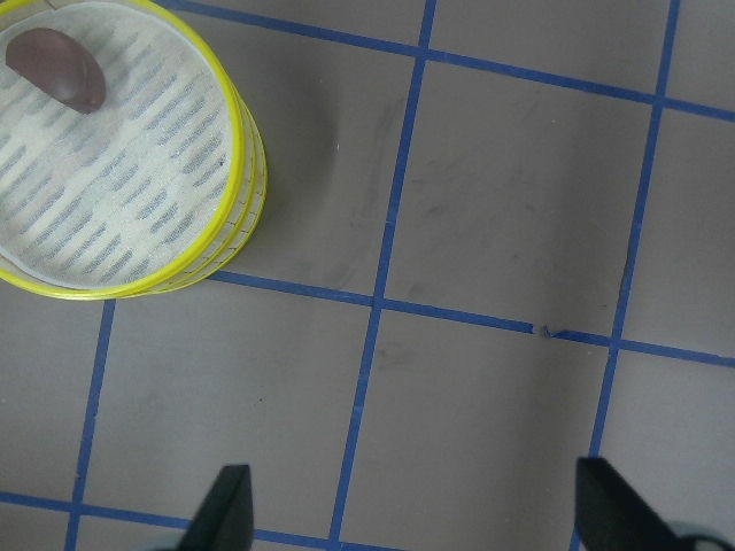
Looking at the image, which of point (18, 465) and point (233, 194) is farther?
point (18, 465)

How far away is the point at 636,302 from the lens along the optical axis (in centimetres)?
51.8

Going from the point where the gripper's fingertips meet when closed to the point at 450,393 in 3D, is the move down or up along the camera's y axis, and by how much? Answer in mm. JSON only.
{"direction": "down", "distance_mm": 57}

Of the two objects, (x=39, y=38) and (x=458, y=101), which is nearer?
(x=39, y=38)

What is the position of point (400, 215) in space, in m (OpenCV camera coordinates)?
(0.024, -0.054, 0.502)

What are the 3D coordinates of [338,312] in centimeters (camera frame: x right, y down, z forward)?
(-3.4, 3.9, 50.1)

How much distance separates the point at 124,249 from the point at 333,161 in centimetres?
19.8

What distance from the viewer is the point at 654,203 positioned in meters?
0.516

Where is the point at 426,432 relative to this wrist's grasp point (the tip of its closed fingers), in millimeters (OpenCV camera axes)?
(39, 94, 351)

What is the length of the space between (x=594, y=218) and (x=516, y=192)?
81 mm

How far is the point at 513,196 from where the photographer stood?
1.665 feet

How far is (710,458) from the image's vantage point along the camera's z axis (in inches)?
20.80

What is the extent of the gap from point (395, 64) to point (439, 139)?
3.16 inches

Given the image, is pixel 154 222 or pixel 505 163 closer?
pixel 154 222

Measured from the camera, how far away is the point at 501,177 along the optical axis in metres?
0.506

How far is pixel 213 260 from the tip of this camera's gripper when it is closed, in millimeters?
311

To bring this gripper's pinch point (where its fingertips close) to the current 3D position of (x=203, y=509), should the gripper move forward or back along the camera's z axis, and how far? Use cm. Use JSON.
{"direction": "back", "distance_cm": 4.1}

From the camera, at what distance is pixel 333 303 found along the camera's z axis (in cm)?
50.1

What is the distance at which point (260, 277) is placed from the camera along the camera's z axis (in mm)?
496

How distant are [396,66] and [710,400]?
0.450 metres

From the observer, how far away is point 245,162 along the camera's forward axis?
1.253ft

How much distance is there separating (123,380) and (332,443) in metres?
0.203

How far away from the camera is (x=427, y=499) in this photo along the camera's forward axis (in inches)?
20.19

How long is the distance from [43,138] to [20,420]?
266 mm

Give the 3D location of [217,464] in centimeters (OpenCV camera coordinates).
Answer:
(-14.8, 18.1, 50.0)
